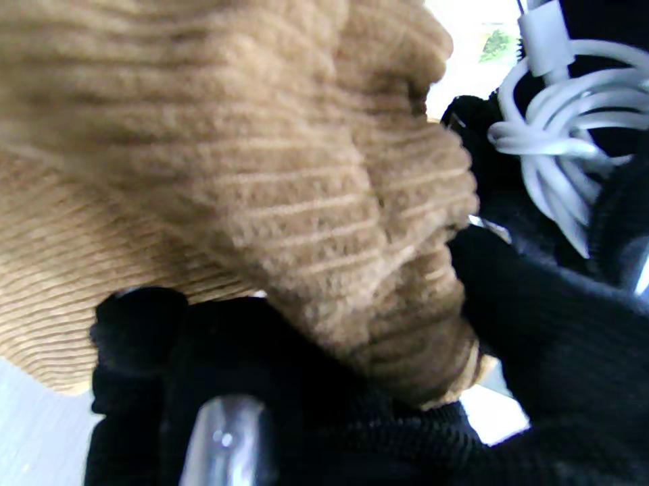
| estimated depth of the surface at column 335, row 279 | 0.066 m. |
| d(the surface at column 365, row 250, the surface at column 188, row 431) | 0.041 m. |
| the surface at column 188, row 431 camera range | 0.054 m. |
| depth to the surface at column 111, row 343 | 0.072 m. |
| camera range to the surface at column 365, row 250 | 0.068 m. |
